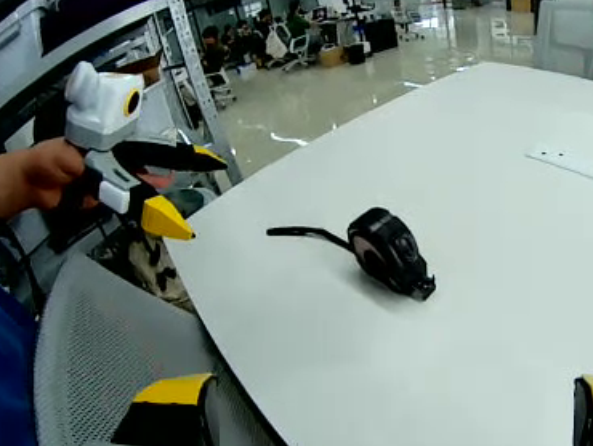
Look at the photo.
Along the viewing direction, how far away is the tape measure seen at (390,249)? The tape measure seen at (390,249) sits about 13.7 in away.
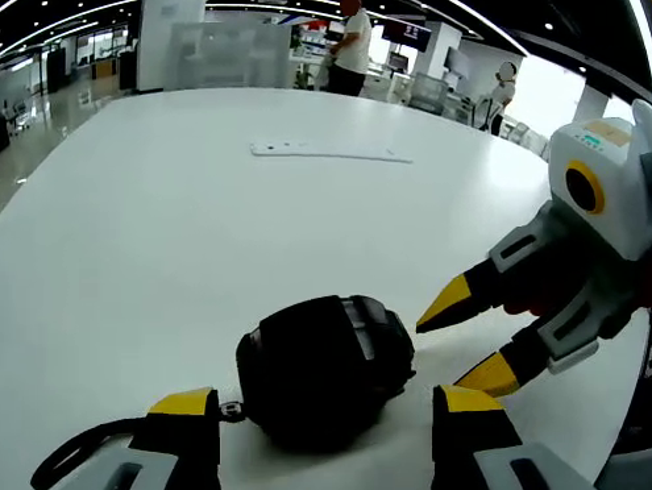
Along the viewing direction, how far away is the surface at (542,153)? The surface at (542,153) sits about 146.9 in away.
